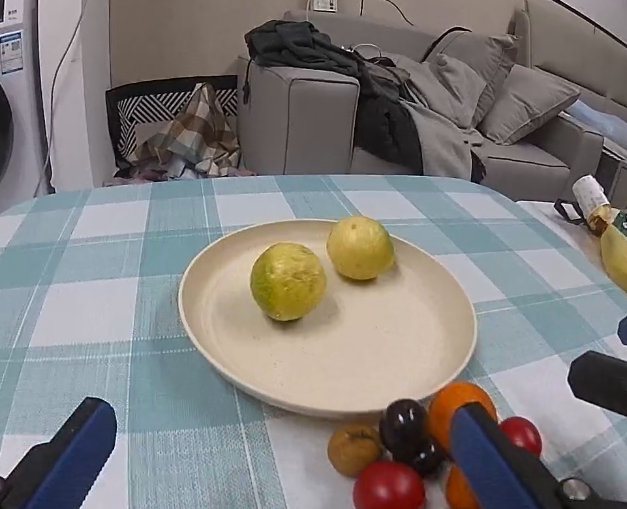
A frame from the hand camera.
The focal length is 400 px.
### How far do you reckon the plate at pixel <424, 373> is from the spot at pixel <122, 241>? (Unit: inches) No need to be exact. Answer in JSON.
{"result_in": 11}

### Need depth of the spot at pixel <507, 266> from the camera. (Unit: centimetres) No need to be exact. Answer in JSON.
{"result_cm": 37}

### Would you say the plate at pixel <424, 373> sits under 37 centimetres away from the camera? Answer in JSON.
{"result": true}

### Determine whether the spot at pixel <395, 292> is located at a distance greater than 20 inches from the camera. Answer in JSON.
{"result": false}

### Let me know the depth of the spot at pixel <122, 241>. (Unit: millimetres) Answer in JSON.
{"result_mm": 339}

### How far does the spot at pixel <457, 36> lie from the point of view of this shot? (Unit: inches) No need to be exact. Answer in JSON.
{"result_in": 53}

